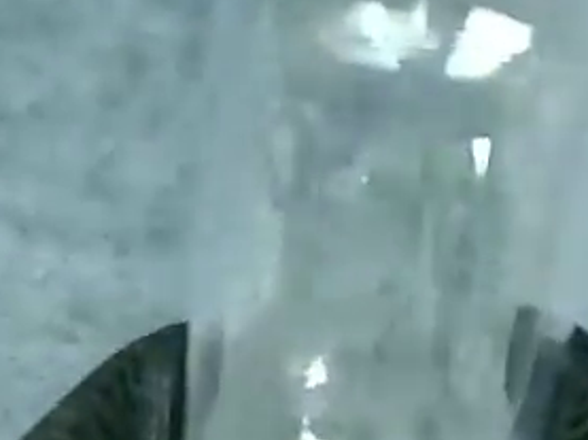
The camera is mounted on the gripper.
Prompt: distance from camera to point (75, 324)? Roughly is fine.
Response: 5in

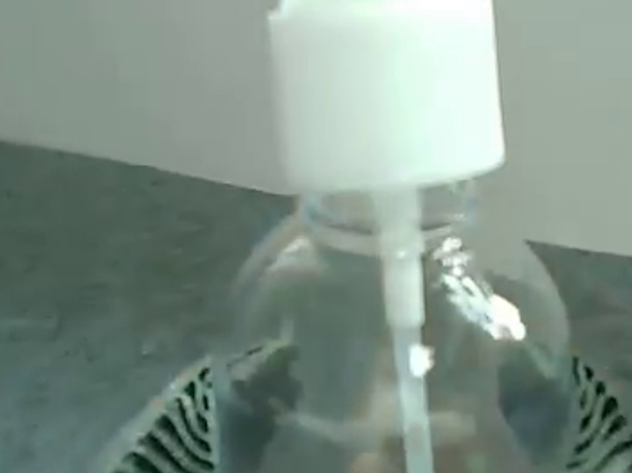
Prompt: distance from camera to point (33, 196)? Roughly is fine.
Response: 19in

